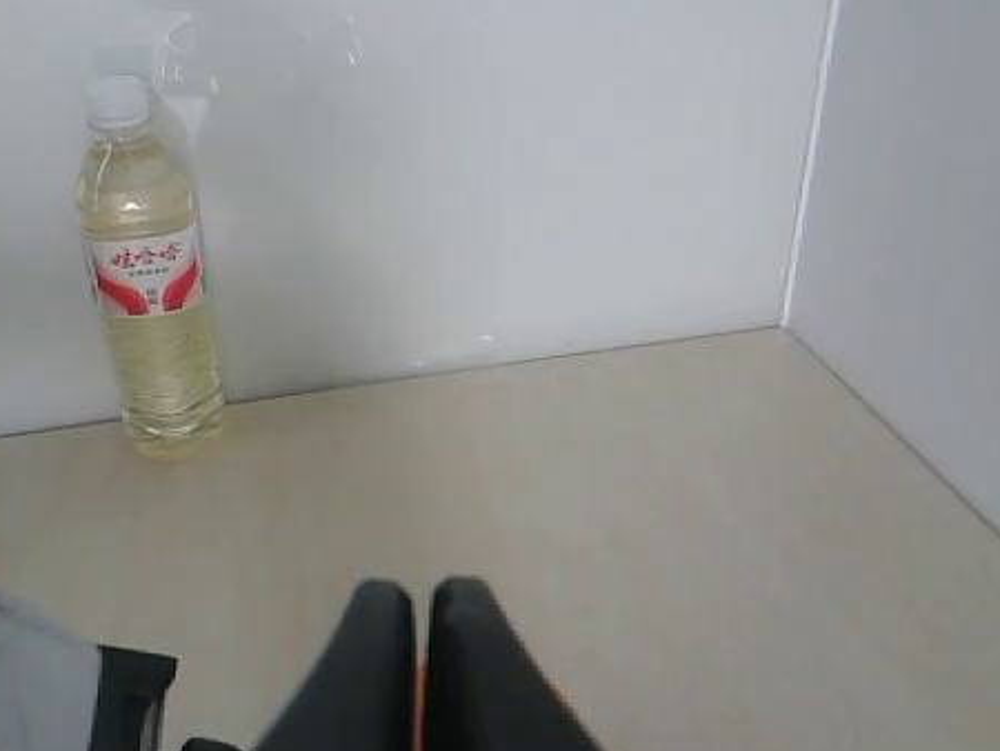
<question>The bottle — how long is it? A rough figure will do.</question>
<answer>21 centimeters.</answer>
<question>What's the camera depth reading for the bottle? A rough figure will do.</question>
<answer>56 centimeters.</answer>
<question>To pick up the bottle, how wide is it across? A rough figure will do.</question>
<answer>6 centimeters.</answer>
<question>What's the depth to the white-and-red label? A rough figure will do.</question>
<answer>57 centimeters.</answer>
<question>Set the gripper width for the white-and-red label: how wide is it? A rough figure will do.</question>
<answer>5 centimeters.</answer>
